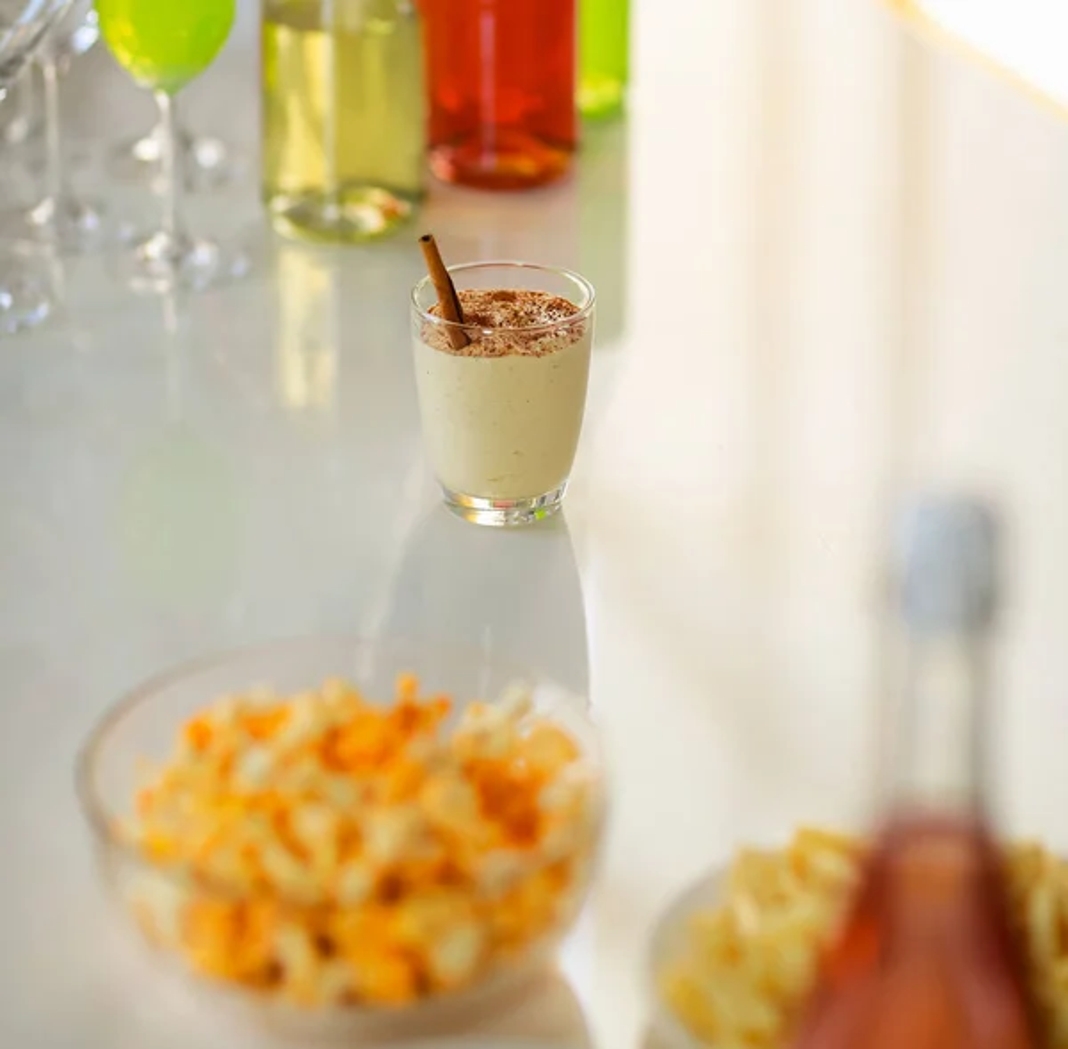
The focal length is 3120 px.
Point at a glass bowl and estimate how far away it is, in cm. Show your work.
Position in the image: (376, 684)
Opposite edges: (80, 798), (597, 845)
Apparent span = sqrt((597 - 80)**2 + (845 - 798)**2) = 519 px
Actual span ~ 16.8 cm
Distance = focal length * actual span / apparent span = 3120 * 16.8 / 519 = 101.0 cm
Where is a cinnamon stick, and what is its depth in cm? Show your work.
Position in the image: (444, 291)
Opposite edges: (426, 234), (461, 348)
Apparent span = sqrt((461 - 426)**2 + (348 - 234)**2) = 119 px
Actual span ~ 5.0 cm
Distance = focal length * actual span / apparent span = 3120 * 5.0 / 119 = 131.1 cm
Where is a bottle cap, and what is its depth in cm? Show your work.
Position in the image: (947, 565)
Opposite edges: (947, 499), (947, 631)
Apparent span = 631 - 499 = 132 px
Actual span ~ 3.2 cm
Distance = focal length * actual span / apparent span = 3120 * 3.2 / 132 = 75.6 cm
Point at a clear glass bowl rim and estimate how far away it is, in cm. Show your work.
Position in the image: (275, 650)
Opposite edges: (75, 764), (588, 704)
Apparent span = sqrt((588 - 75)**2 + (764 - 704)**2) = 516 px
Actual span ~ 16.8 cm
Distance = focal length * actual span / apparent span = 3120 * 16.8 / 516 = 101.6 cm
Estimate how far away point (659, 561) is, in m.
1.296
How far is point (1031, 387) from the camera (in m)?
1.448
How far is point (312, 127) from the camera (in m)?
1.695
